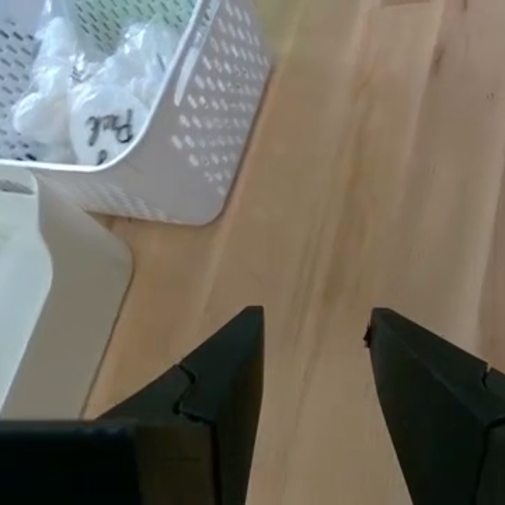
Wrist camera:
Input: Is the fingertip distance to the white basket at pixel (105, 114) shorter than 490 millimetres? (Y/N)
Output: Y.
